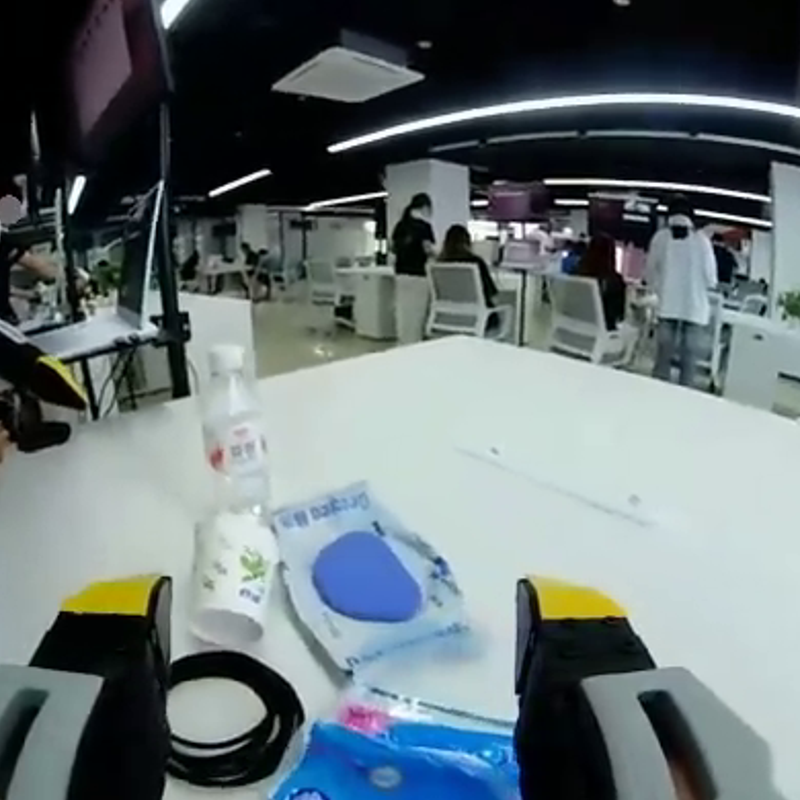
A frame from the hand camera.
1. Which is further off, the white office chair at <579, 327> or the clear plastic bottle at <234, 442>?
white office chair
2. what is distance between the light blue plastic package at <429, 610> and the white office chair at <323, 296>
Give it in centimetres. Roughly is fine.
524
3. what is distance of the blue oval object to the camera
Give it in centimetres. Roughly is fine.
33
